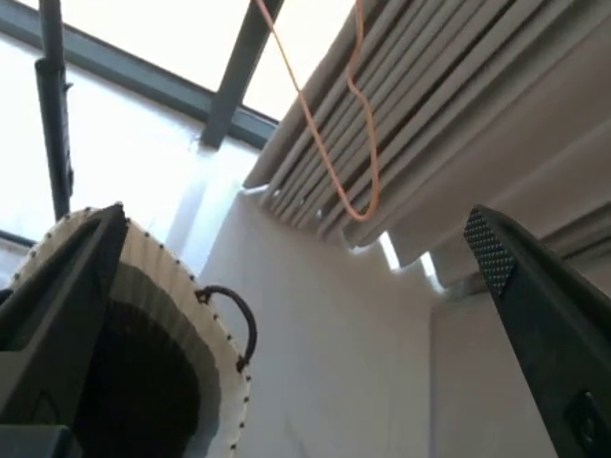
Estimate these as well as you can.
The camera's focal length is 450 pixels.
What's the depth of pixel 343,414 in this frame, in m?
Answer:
Maybe 1.32m.
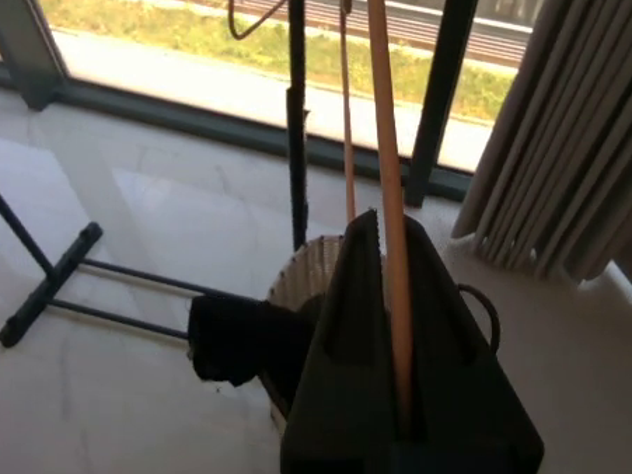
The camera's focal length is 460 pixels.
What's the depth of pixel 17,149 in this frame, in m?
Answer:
Maybe 1.55m.
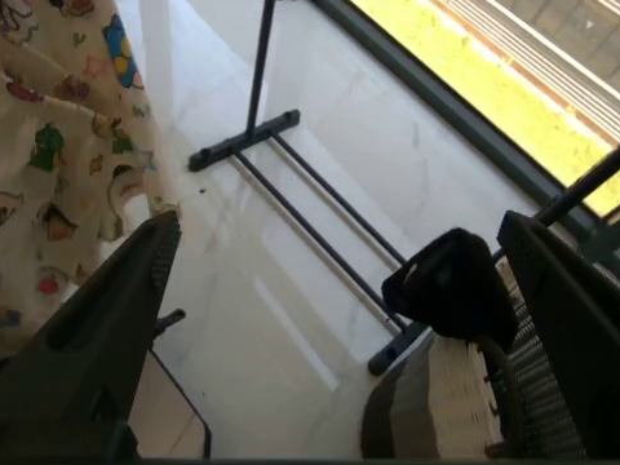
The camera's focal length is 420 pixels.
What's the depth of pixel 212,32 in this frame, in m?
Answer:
Maybe 1.32m.
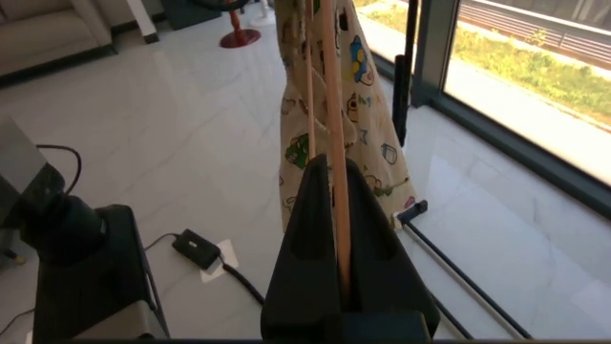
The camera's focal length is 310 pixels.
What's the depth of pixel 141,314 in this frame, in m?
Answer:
Maybe 0.35m.
